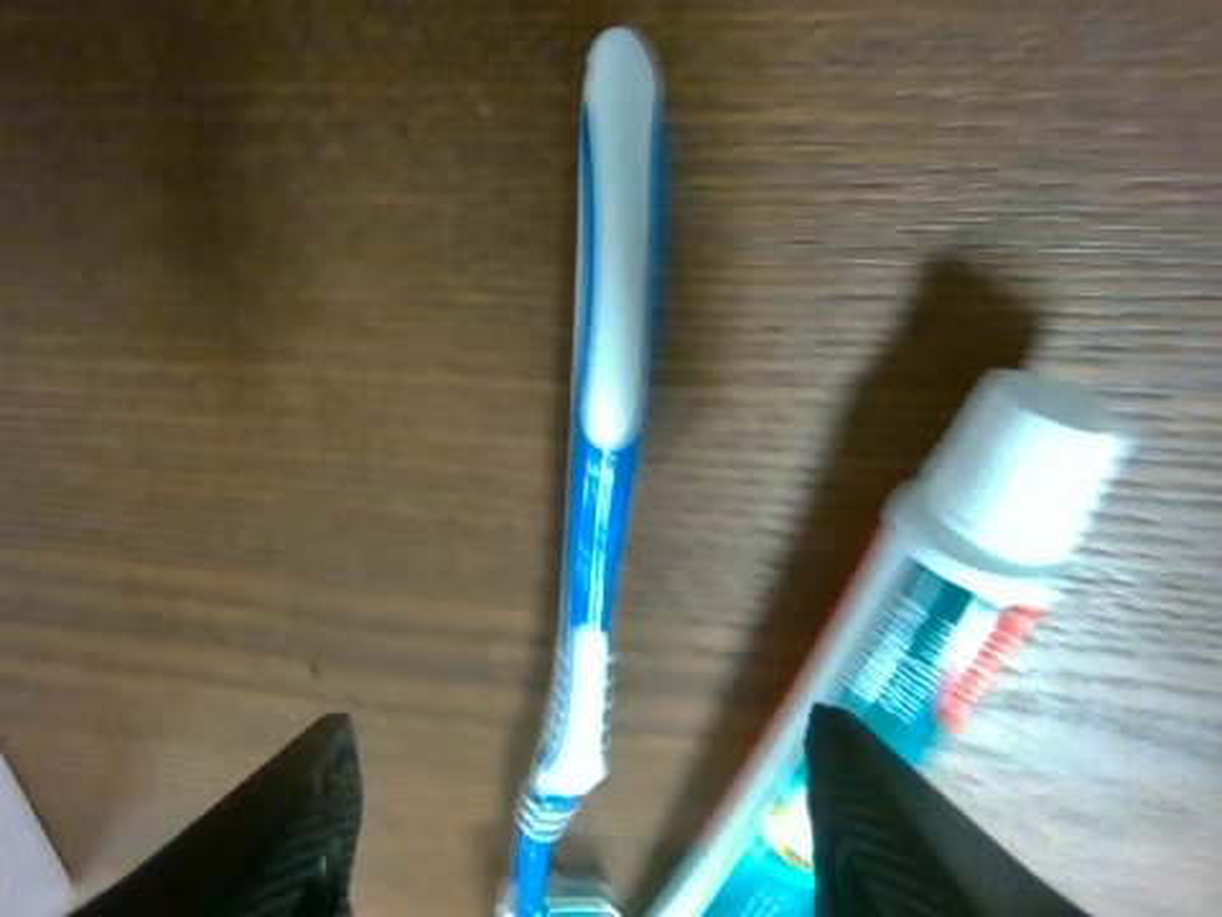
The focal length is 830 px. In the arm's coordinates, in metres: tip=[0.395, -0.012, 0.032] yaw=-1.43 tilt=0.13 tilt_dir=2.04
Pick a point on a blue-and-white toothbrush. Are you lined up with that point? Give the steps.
Blue-and-white toothbrush: pixel (625, 141)
Where the gripper would land: (588, 597)
Error right in the image ≈ 0.003 m
Error up in the image ≈ 0.063 m
Image right, in the arm's axes = (cos(yaw), sin(yaw)) = (cos(-1.43), sin(-1.43)) = (0.140, -0.990)
Image up, in the arm's axes = (-sin(yaw), cos(yaw)) = (0.990, 0.140)
Move = error right × image right + error up × image up = 0.003 × (0.140, -0.990) + 0.063 × (0.990, 0.140) = (0.063, 0.006) m
Goal = tip + move = (0.395, -0.012) + (0.063, 0.006) = (0.458, -0.006) m
Distance to move = √(0.063² + 0.006²) = 0.063 m
Lined up (within 0.02 m)? 0.063 ≥ 0.02, so no
